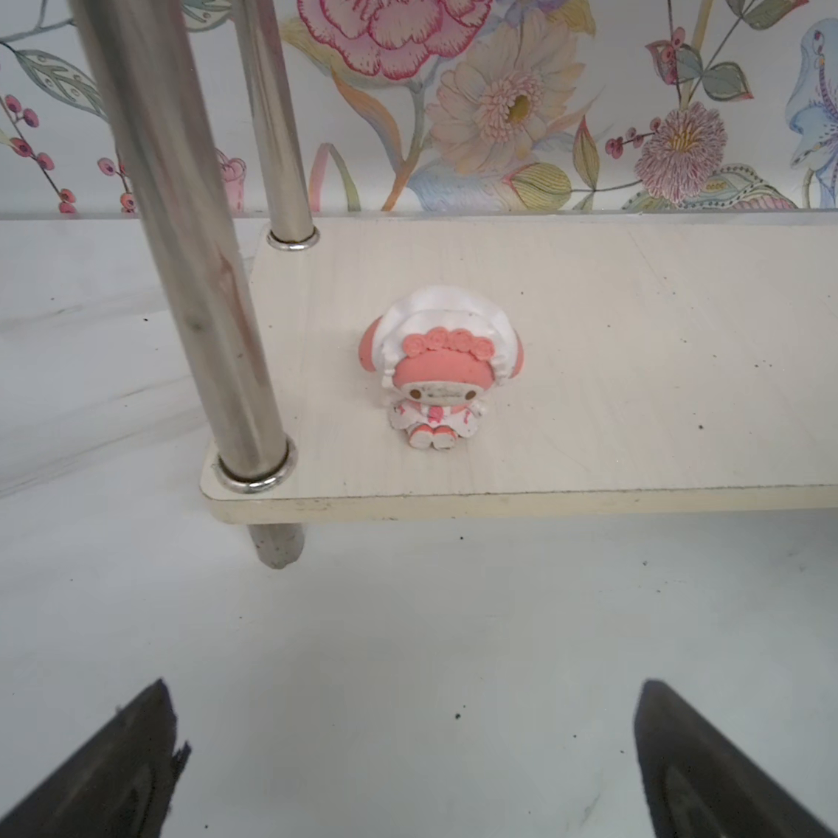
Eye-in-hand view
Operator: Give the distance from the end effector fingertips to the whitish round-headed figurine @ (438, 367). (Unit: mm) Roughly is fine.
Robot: 104 millimeters
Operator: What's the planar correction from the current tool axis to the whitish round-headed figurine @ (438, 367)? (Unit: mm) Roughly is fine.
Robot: right by 10 millimeters; up by 29 millimeters
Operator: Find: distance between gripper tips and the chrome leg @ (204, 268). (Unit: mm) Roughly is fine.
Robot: 112 millimeters
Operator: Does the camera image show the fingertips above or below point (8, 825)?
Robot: above
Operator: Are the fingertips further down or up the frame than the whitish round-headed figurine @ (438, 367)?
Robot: down
